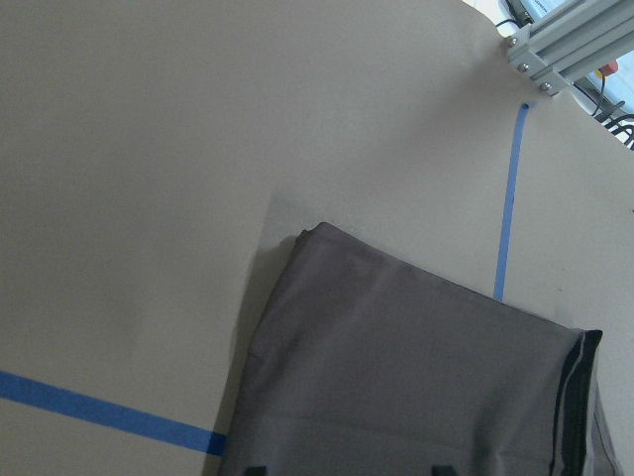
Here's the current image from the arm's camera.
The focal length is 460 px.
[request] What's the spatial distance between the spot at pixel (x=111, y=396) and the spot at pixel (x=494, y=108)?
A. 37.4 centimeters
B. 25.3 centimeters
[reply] A
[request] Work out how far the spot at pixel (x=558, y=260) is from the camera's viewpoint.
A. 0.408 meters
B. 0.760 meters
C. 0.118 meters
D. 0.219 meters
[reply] A
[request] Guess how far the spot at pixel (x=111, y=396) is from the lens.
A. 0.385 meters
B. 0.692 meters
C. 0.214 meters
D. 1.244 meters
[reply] C
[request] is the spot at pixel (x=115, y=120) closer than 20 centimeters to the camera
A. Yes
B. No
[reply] B
